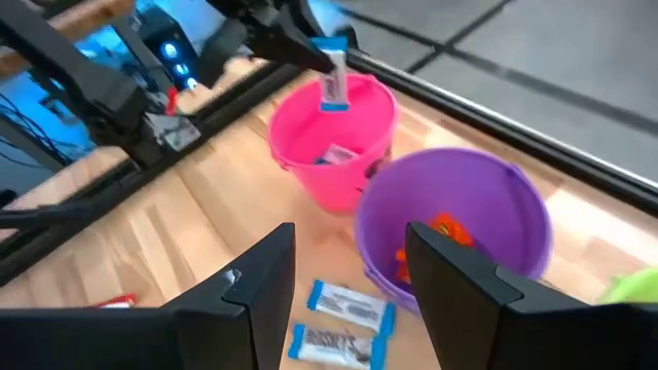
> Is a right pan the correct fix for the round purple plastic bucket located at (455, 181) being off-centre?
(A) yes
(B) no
(A)
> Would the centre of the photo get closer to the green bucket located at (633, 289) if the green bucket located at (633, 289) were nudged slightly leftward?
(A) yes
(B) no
(A)
